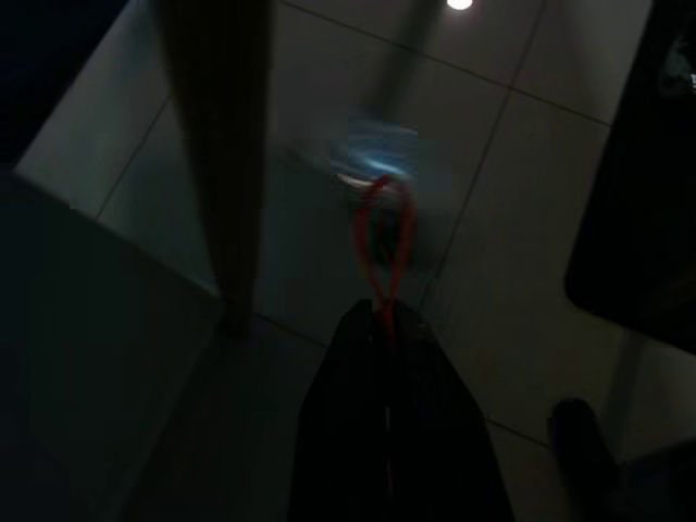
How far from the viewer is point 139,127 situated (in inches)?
30.81

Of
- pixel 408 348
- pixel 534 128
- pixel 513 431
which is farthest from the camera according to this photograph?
pixel 534 128

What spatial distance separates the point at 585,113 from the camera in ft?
2.584

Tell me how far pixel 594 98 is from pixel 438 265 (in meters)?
0.454

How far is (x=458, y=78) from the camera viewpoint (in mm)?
800

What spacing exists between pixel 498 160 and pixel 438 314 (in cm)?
30.3

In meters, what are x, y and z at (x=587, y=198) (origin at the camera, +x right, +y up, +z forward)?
(0.417, 0.111, 0.750)

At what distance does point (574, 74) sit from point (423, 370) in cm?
92.0

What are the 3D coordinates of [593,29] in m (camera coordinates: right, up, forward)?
(0.474, 0.449, 0.829)

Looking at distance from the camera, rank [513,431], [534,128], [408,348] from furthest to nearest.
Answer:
[534,128] → [513,431] → [408,348]

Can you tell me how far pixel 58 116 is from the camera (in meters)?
0.786

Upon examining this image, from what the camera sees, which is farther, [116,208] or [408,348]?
[116,208]

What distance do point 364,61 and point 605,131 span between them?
1.506ft

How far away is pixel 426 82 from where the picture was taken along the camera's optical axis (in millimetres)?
798

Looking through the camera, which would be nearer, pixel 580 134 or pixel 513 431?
pixel 513 431

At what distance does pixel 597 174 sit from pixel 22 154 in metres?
1.022

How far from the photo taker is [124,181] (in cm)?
76.4

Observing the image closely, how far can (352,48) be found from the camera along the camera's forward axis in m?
0.813

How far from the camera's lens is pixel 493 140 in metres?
0.771

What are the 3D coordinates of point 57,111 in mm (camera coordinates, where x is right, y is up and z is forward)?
(-533, 277, 787)

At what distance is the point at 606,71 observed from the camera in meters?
0.808

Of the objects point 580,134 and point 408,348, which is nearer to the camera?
point 408,348

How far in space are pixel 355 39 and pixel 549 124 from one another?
1.293 feet
